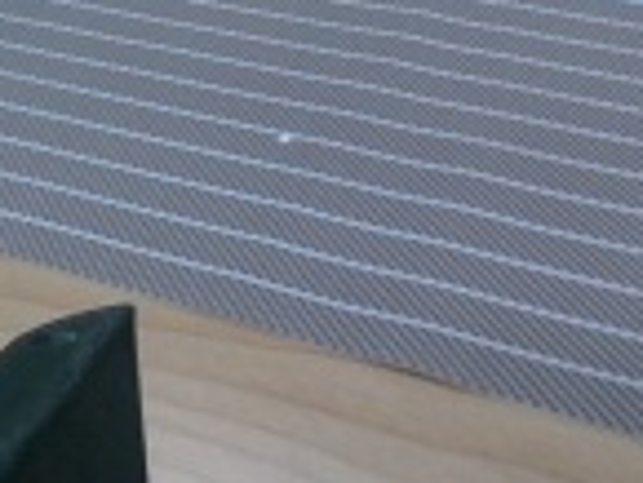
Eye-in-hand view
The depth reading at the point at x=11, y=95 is 30.1cm.
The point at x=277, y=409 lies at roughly 20.9cm from the camera.
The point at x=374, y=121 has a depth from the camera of 27.1cm.
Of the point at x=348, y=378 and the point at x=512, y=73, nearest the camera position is the point at x=348, y=378.
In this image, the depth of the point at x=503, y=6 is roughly 30.1cm.
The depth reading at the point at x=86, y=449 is 8.4cm.
